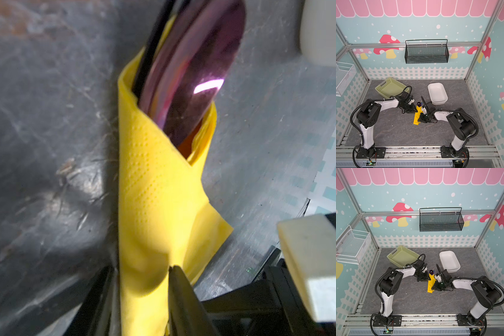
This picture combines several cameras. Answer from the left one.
The distance separating the napkin at (152, 193) from the fingertips is 4.6 centimetres.
